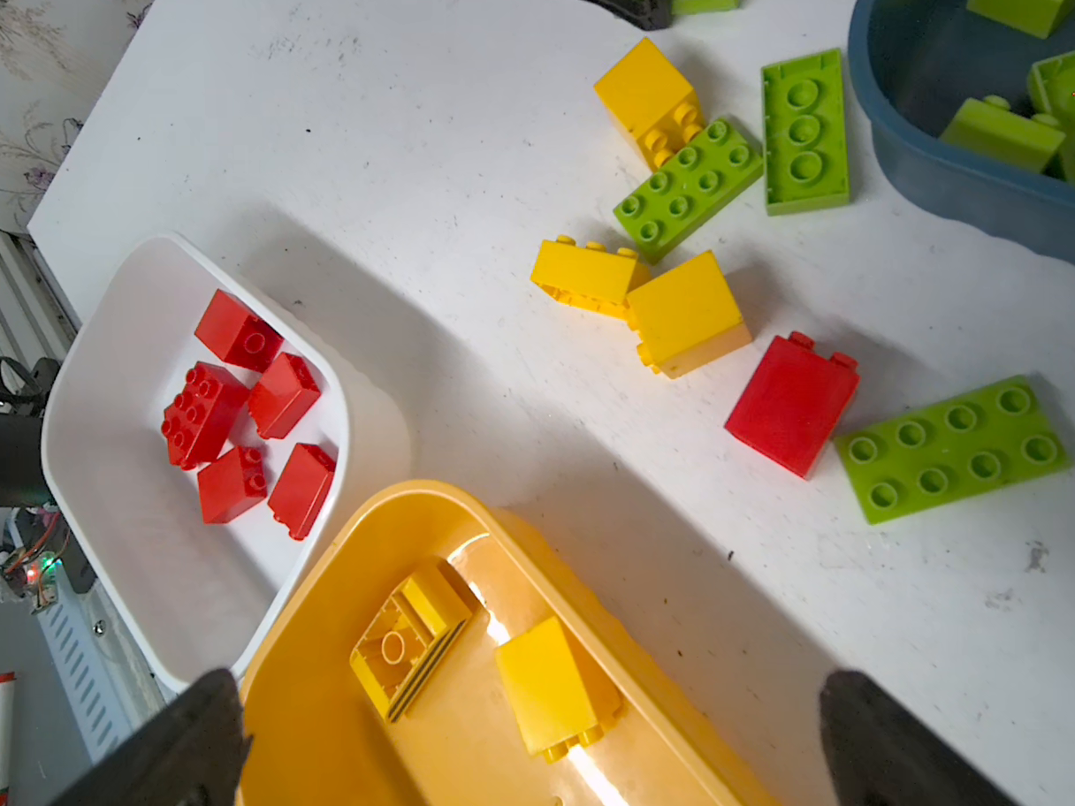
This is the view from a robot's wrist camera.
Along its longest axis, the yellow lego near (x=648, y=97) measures 4.7 cm.
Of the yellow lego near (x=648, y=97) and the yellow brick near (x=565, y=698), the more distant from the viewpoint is the yellow lego.
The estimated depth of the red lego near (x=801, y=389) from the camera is 21.3 cm.
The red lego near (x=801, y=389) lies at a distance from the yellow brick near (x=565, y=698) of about 13.9 cm.
